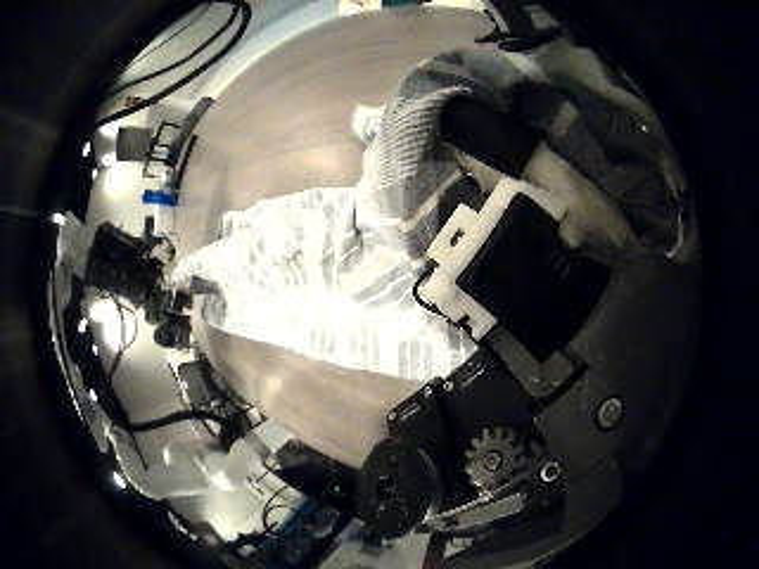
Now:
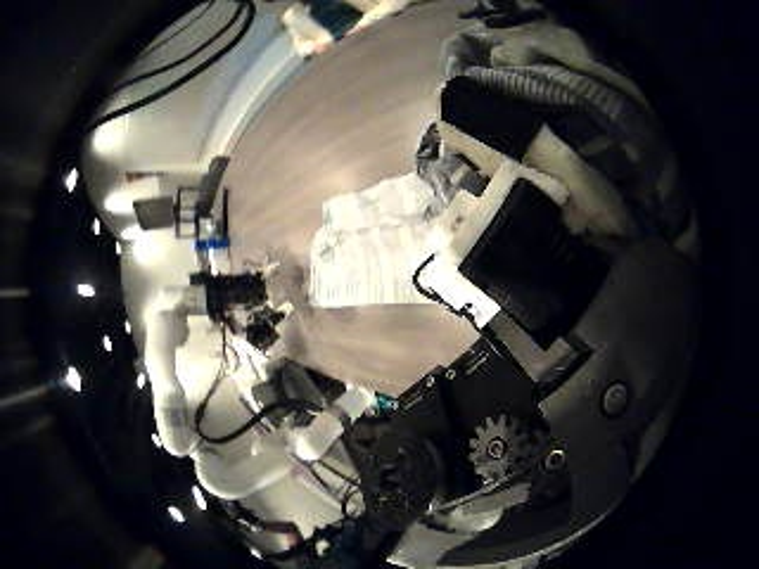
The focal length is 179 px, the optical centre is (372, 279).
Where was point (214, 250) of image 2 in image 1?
[160, 204]
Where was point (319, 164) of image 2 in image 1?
[290, 133]
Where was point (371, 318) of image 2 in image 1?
[304, 376]
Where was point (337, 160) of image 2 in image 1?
[317, 134]
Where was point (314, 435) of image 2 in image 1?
[230, 464]
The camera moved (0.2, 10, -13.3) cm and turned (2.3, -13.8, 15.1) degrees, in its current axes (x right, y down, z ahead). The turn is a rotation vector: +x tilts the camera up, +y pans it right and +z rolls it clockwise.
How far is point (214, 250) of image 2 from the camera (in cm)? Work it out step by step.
Same point in image 1: (160, 204)
Lens distortion: too large to triangulate
Depth by eye: about 87.7 cm
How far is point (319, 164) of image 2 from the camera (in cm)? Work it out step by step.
Same point in image 1: (290, 133)
Lens distortion: too large to triangulate
Depth by eye: about 41.8 cm
